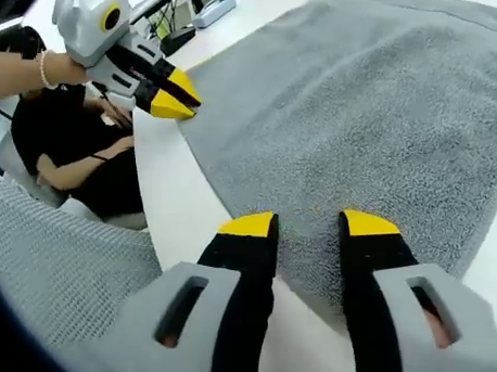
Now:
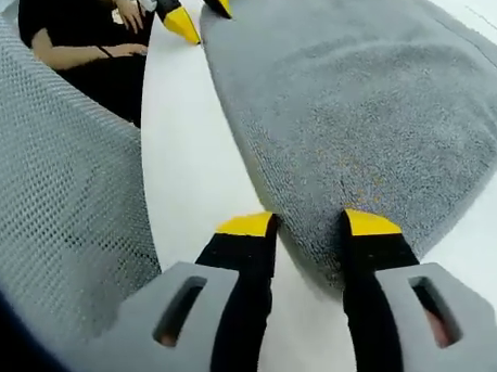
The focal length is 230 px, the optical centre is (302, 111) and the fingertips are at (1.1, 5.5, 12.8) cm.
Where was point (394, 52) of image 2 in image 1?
[362, 64]
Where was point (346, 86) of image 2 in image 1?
[323, 125]
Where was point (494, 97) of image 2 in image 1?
[485, 58]
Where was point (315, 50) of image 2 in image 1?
[282, 98]
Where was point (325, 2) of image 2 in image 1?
[278, 41]
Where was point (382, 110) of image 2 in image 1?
[369, 136]
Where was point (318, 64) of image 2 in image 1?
[289, 113]
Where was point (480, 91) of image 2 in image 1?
[469, 61]
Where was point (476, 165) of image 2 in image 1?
[495, 149]
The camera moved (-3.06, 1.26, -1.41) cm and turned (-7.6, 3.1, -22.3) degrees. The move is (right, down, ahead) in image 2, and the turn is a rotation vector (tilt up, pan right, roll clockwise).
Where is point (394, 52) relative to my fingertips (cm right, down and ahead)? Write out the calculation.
Same point in image 1: (362, 64)
Lens distortion: too large to triangulate
Depth by eye ≈ 22.1 cm
Right of the camera ≈ 9.6 cm
Down from the camera ≈ -6.1 cm
From the fingertips = (right, down, depth) - fingertips = (9.6, -6.1, 22.1) - (1.1, 5.5, 12.8) = (8.5, -11.6, 9.3) cm
Between the fingers? no
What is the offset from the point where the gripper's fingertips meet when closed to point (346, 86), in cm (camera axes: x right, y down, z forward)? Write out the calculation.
Same point in image 1: (323, 125)
Lens distortion: small
Without the rotation = (323, 125) rotated by (7.6, -3.1, 22.3) degrees = (310, 100)
Disparity in x = 310 - 346 = -36 px
Pixels from centre = 310 - 302 = 8 px
Depth = (focal length · move right - pixels from centre · move ahead) / disparity = (230 · (-3.06) - 8 · (-1.41)) / (-36) = (-703.8 - (-11.28)) / (-36) = -692.52 / (-36) = 19.2 cm
Right of the camera = (x - centre x) · depth / focal length = (346 - 302) · 19.2 / 230 = 3.7 cm
Down from the camera = (y - centre y) · depth / focal length = (86 - 111) · 19.2 / 230 = -2.1 cm
From the fingertips = (right, down, depth) - fingertips = (3.7, -2.1, 19.2) - (1.1, 5.5, 12.8) = (2.6, -7.6, 6.4) cm
Between the fingers? no
